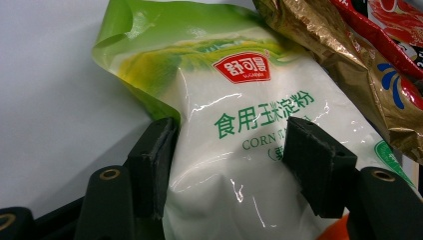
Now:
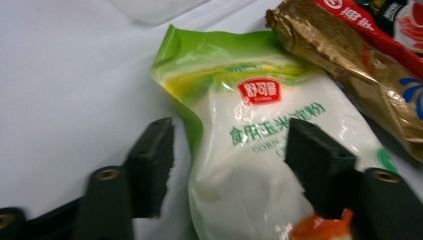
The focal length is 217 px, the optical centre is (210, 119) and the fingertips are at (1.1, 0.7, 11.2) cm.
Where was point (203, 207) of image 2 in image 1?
[180, 226]
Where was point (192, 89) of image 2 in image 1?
[155, 72]
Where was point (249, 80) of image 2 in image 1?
[230, 57]
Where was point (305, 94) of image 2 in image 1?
[290, 78]
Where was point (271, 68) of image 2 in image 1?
[253, 43]
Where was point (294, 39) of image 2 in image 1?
[281, 14]
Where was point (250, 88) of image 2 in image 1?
[232, 66]
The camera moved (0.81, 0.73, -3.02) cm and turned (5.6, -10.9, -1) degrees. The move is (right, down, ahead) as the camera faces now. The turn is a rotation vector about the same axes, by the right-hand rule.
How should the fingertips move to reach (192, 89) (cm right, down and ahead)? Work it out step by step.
Same point in image 1: (155, 72)
Lens distortion: small
Corrected for the turn = (155, 72) rotated by (-5.6, 10.9, 1) degrees = (199, 94)
Shift in x = 199 − 192 = 7 px, too small to triangulate
Depth by eye ≈ 13.2 cm
Right of the camera = (x − centre x) × depth ÷ focal length = (192 − 210) × 13.2 ÷ 217 = -1.1 cm
Down from the camera = (y − centre y) × depth ÷ focal length = (89 − 119) × 13.2 ÷ 217 = -1.8 cm
Offset = (right, down, depth) − fingertips = (-1.1, -1.8, 13.2) − (1.1, 0.7, 11.2) = (-2.2, -2.5, 2.0) cm
Between the fingers? no
